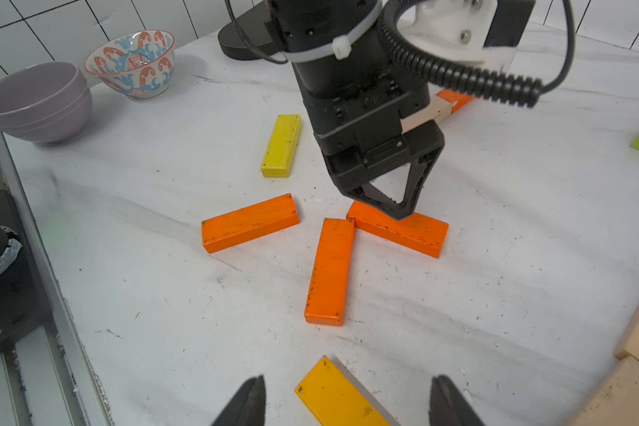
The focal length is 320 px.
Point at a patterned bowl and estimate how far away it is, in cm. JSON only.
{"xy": [142, 50], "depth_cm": 49.4}
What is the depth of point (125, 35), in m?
0.486
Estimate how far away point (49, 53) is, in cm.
48.3
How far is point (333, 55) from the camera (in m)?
0.174
